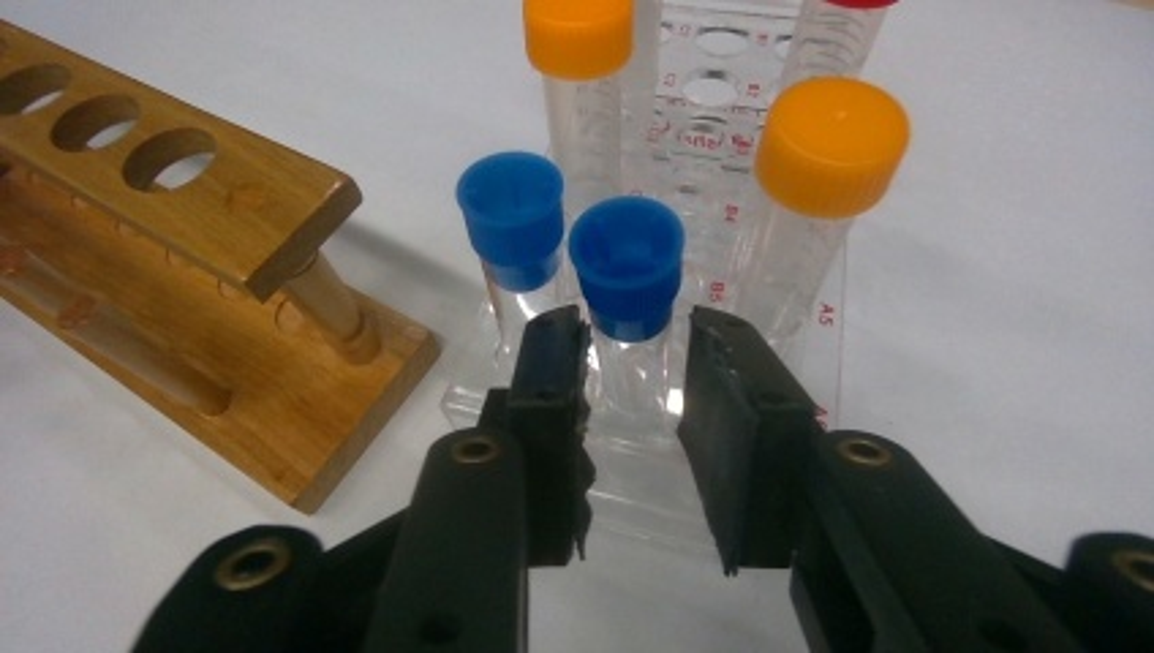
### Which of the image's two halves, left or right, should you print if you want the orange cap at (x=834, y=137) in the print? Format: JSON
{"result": "right"}

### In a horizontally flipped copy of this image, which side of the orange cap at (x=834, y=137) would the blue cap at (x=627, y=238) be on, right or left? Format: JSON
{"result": "right"}

